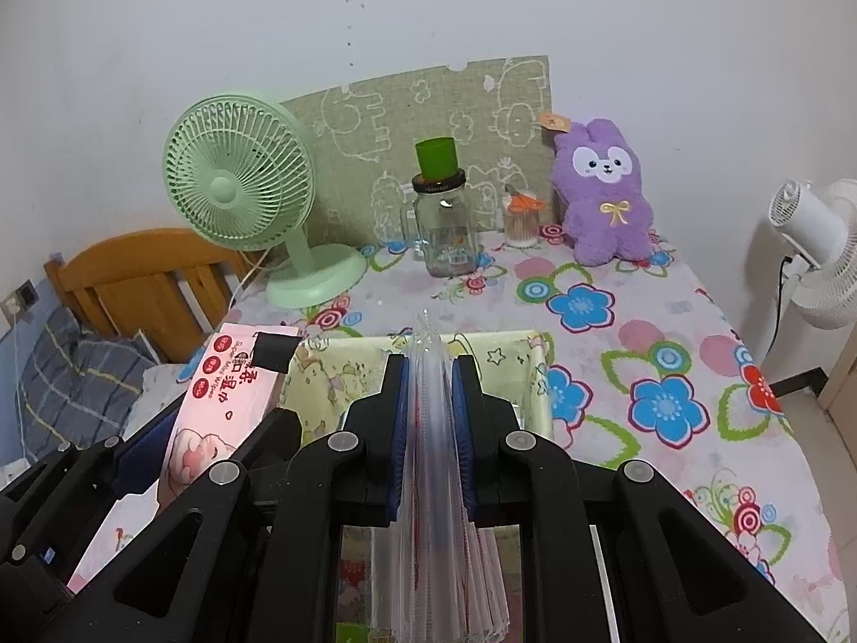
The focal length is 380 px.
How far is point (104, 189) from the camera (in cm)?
67.5
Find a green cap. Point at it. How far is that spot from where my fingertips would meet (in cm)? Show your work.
Where the fingertips would meet: pixel (432, 376), depth ≈ 12.9 cm
Green cap: pixel (436, 154), depth ≈ 47.0 cm
Ahead = object depth - fingertip depth = 47.0 - 12.9 = 34.1 cm
Right of the fingertips ≈ 0.9 cm
Down from the fingertips ≈ -18.3 cm
Distance = sqrt(ahead^2 + right^2 + down^2) = sqrt(34.1^2 + 0.9^2 + (-18.3)^2) = 38.7 cm
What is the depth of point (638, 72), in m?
0.486
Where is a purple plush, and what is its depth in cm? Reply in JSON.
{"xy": [595, 171], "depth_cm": 48.5}
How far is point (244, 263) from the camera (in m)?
0.691
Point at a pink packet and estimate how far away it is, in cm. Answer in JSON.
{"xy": [229, 395], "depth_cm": 11.9}
